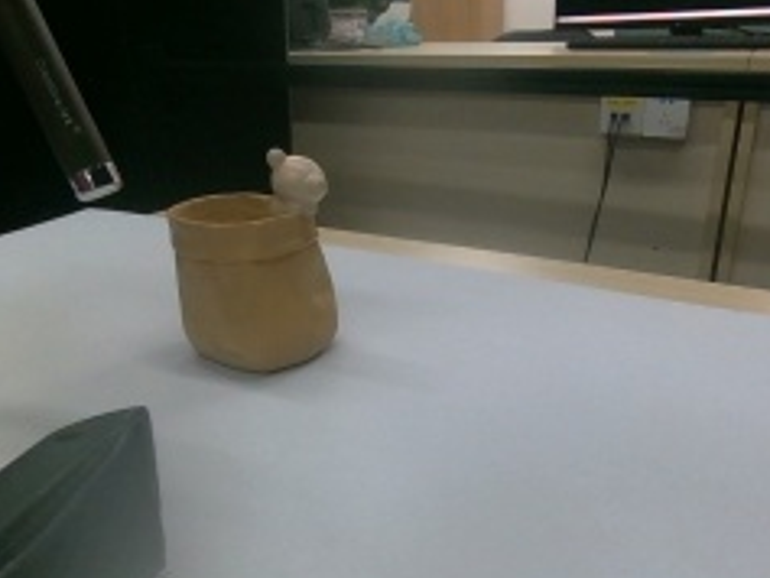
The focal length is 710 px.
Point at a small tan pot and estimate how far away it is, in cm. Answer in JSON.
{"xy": [261, 313], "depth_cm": 35.0}
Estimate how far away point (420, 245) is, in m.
0.621
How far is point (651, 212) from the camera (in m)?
1.466
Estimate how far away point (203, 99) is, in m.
1.265
